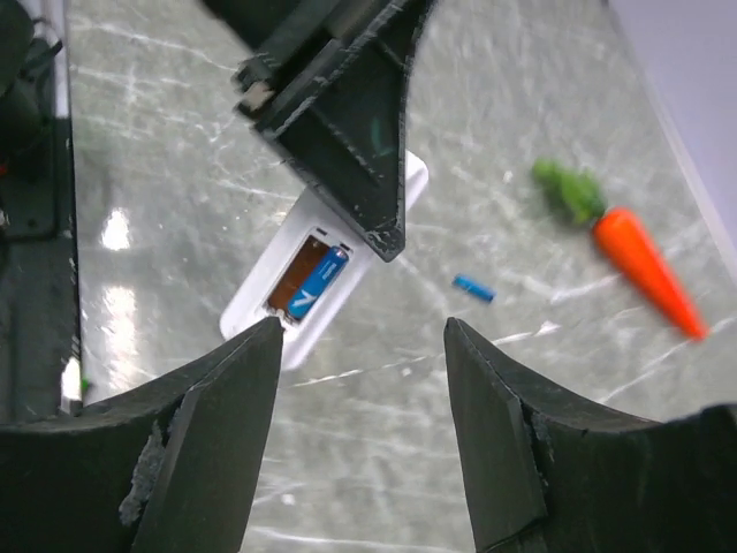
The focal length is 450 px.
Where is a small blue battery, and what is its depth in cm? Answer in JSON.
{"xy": [334, 262], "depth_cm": 22.6}
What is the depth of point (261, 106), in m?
0.18
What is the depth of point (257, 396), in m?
0.12
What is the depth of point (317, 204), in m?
0.22
